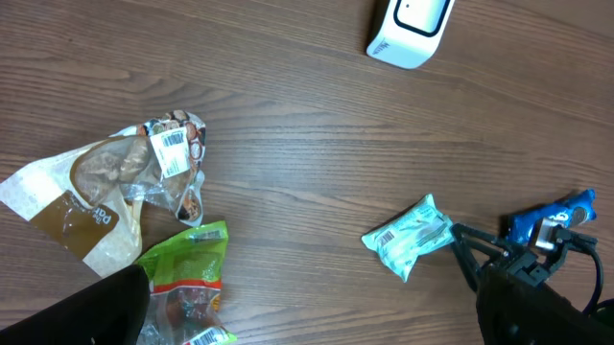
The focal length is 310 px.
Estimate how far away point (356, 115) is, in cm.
46.8
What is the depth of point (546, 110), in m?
0.565
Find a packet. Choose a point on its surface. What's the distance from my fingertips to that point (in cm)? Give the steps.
Where the fingertips would meet: pixel (305, 283), depth ≈ 9.5 cm
Packet: pixel (416, 234), depth ≈ 46.4 cm
Ahead = object depth - fingertip depth = 46.4 - 9.5 = 36.9 cm
Right of the fingertips ≈ 16.3 cm
Down from the fingertips ≈ 5.7 cm
Straight-line distance = sqrt(ahead^2 + right^2 + down^2) = sqrt(36.9^2 + 16.3^2 + 5.7^2) = 40.7 cm
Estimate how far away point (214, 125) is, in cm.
41.5
